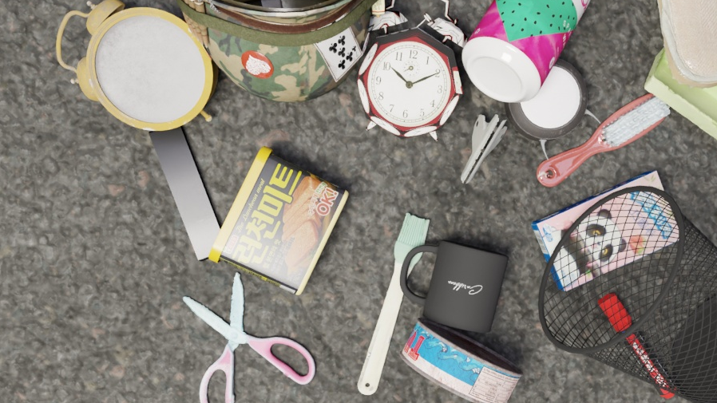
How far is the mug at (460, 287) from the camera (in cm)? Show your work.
Opposite edges: (400, 273), (499, 297)
Physical size ≈ 11.4 cm
Size in the image = sqrt((499 - 400)^2 + (297 - 273)^2) = 102 px
Focal length ≈ 730 px
Depth = focal length * physical size / size in the image = 730 * 11.4 / 102 = 81.6 cm
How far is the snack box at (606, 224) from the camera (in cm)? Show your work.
Opposite edges: (546, 259), (668, 205)
Physical size ≈ 15.4 cm
Size in the image = sqrt((668 - 546)^2 + (259 - 205)^2) = 133 px
Depth = focal length * physical size / size in the image = 730 * 15.4 / 133 = 84.5 cm
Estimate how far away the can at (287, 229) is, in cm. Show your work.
Opposite edges: (305, 171), (254, 275)
Physical size ≈ 12.5 cm
Size in the image = sqrt((305 - 254)^2 + (275 - 171)^2) = 116 px
Depth = focal length * physical size / size in the image = 730 * 12.5 / 116 = 78.7 cm
